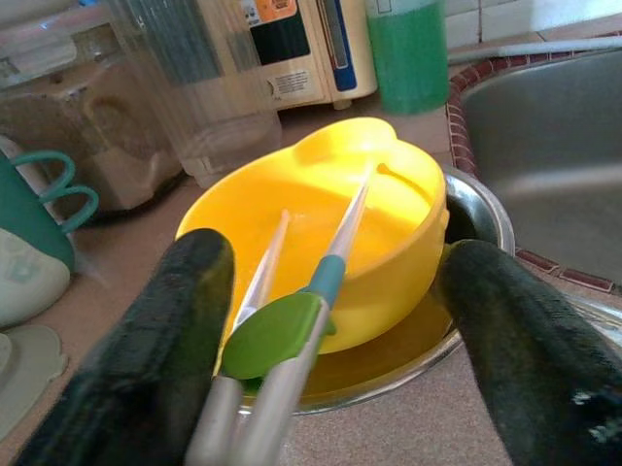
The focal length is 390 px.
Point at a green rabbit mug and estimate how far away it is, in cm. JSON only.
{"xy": [37, 261], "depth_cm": 23.3}
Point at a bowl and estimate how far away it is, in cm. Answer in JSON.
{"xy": [309, 179], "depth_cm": 20.7}
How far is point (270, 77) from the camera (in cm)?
35.8
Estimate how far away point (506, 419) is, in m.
0.071
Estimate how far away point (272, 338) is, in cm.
8.5
